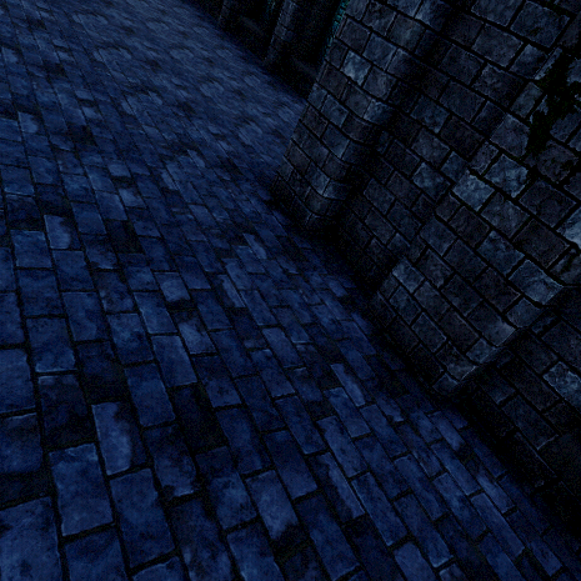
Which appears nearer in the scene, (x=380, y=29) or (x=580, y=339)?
(x=580, y=339)

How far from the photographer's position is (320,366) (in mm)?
2664

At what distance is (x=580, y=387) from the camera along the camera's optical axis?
2449 millimetres

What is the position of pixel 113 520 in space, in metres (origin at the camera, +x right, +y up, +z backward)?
(-0.68, -0.89, -1.47)

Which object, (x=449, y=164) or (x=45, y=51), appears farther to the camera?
(x=45, y=51)

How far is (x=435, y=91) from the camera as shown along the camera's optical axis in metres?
3.29

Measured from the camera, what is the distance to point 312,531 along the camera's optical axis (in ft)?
5.76

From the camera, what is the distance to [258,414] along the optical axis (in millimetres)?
2141

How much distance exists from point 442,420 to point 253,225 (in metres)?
2.33

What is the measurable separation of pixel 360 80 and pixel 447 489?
10.5 ft

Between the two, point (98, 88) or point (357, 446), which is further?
point (98, 88)

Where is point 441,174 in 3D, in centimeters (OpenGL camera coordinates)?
(119, 90, -324)

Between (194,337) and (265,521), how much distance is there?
3.63 ft

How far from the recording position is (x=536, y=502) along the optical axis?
2.53 meters

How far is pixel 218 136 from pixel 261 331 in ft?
11.1

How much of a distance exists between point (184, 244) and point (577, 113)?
2.59 m

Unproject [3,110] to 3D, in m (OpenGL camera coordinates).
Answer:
(-2.36, 1.46, -3.44)

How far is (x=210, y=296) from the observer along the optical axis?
2739 millimetres

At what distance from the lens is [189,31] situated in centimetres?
947

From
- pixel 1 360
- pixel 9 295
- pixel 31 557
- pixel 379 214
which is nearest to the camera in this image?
pixel 31 557

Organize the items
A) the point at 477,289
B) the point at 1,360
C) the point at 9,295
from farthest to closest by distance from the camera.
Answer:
the point at 477,289 > the point at 9,295 > the point at 1,360

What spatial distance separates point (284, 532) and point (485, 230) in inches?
86.2

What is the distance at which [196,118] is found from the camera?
17.6 feet
